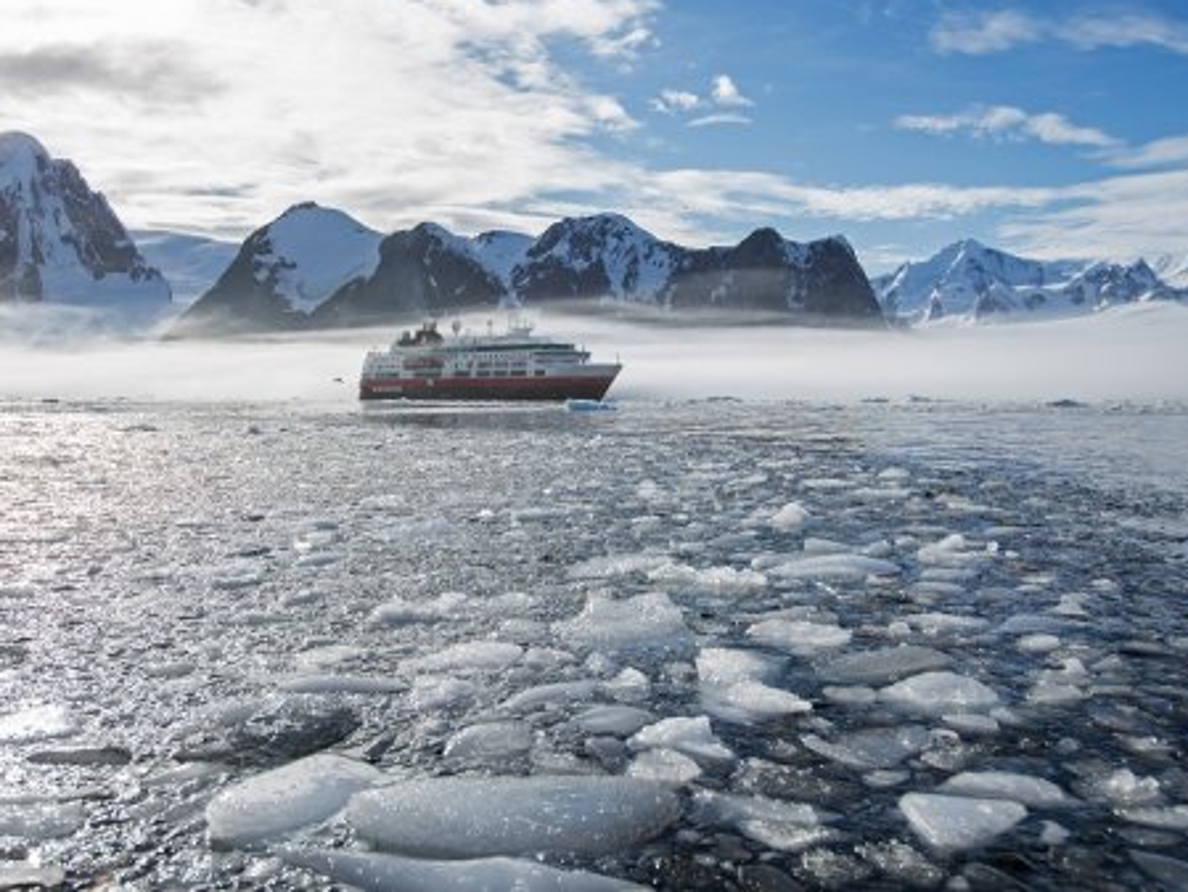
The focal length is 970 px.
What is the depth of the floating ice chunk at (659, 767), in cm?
444.1
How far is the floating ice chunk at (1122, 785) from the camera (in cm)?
407.8
